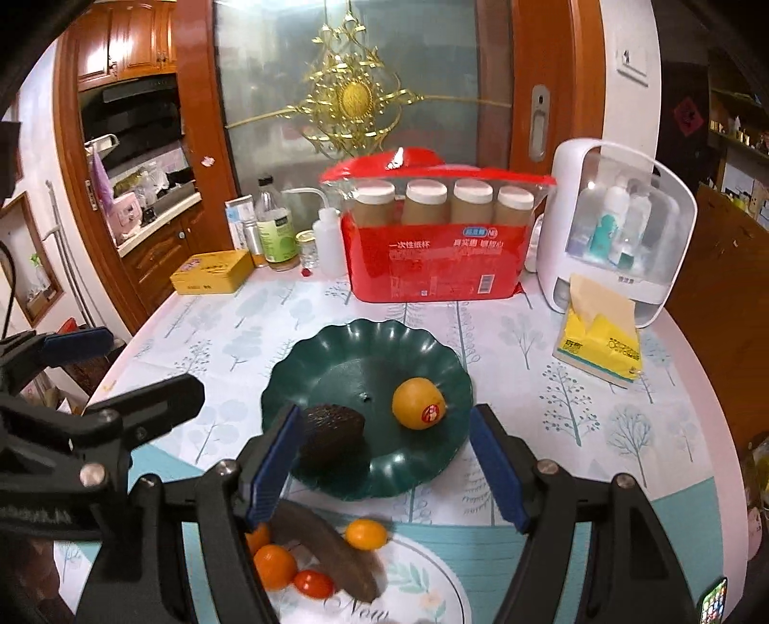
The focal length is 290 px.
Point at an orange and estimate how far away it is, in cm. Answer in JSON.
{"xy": [417, 402], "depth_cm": 28.4}
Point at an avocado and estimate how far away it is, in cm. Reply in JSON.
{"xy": [332, 427], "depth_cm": 25.7}
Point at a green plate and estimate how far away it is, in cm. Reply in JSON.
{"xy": [353, 365], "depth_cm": 37.7}
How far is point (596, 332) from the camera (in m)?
0.321
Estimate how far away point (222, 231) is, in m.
0.636
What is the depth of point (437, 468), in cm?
25.4
